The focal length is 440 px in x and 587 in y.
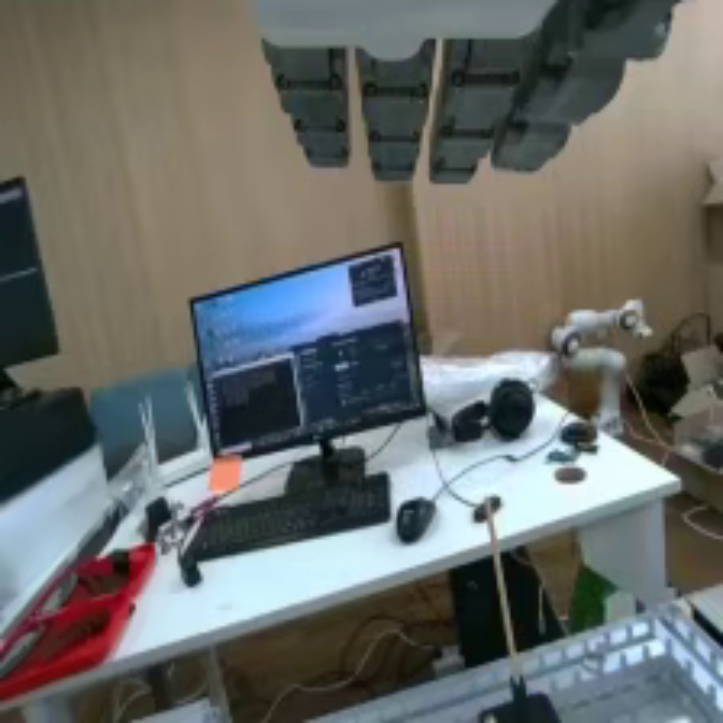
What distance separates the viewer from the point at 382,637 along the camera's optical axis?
65.94 inches

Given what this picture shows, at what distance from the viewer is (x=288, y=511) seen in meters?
0.969

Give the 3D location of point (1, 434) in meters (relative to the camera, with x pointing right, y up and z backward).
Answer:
(-0.834, -0.128, -1.004)

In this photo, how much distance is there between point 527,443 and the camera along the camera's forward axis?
1022 mm

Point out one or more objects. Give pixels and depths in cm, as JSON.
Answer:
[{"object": "desk", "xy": [308, 572], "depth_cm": 79.8}]

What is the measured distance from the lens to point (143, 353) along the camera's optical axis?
8.837 ft

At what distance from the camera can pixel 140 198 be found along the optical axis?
102.20 inches

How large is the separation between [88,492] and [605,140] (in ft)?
9.946

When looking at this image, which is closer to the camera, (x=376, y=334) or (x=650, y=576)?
(x=650, y=576)

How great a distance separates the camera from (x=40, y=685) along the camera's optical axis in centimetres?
69.4

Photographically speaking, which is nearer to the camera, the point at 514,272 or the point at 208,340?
the point at 208,340

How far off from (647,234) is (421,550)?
9.262ft

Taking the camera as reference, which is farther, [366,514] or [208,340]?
[208,340]

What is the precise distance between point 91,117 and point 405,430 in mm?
2437

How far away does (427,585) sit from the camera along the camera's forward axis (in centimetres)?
186.1

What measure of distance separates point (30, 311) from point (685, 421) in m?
2.488

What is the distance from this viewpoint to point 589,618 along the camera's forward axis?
130.0cm

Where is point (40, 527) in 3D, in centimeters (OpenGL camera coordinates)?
(-77.1, -29.9, -103.7)
